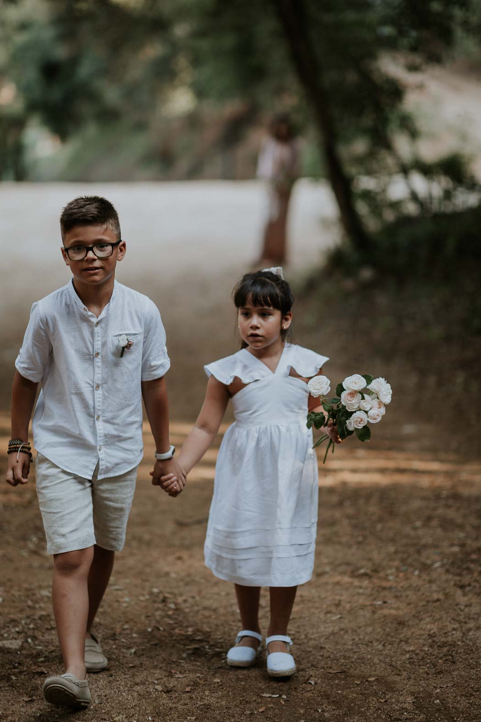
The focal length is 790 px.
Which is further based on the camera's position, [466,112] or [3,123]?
[3,123]

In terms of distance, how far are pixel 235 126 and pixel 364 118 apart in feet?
69.5

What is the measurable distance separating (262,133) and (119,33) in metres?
18.7

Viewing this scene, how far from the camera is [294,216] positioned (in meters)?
17.1

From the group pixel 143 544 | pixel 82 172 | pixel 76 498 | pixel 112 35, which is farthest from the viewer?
pixel 82 172

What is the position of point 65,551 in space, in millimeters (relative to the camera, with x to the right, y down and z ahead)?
(-660, 719, 2988)

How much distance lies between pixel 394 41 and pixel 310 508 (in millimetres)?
8113

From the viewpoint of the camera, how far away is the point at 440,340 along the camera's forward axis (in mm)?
8868

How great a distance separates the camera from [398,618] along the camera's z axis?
153 inches

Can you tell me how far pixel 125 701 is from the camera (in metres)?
3.10

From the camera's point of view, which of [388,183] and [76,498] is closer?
[76,498]

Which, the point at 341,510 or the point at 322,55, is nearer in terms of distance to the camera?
the point at 341,510

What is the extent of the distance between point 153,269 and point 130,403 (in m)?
11.2

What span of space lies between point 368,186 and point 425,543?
23.7 feet

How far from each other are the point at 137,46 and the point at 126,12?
83cm

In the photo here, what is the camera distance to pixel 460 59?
47.3 feet

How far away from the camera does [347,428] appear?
317cm

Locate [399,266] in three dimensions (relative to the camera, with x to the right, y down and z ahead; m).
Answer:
(2.12, -1.26, 10.48)

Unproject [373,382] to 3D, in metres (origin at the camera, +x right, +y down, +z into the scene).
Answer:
(0.53, 0.09, 3.16)

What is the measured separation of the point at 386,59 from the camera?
1176cm

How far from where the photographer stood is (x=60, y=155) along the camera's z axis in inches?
1514

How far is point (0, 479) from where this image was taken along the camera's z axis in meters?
6.10

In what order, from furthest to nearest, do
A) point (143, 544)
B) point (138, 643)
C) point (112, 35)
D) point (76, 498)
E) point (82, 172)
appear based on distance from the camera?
1. point (82, 172)
2. point (112, 35)
3. point (143, 544)
4. point (138, 643)
5. point (76, 498)
